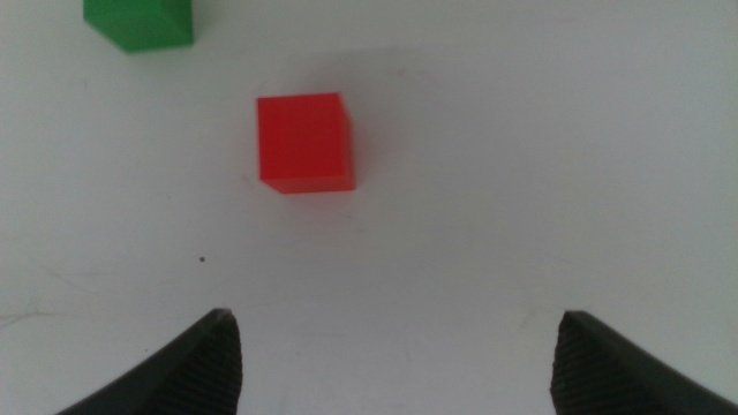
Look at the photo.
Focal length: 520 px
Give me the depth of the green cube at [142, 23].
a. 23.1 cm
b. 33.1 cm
b. 33.1 cm
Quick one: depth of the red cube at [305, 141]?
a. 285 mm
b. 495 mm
a. 285 mm
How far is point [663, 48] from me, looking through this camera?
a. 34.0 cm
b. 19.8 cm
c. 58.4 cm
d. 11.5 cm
a. 34.0 cm
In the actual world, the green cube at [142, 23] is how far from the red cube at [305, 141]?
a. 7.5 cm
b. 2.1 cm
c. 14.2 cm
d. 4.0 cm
c. 14.2 cm
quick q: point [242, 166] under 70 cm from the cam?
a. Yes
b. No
a. Yes
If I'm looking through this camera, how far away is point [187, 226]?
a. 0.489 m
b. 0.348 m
b. 0.348 m
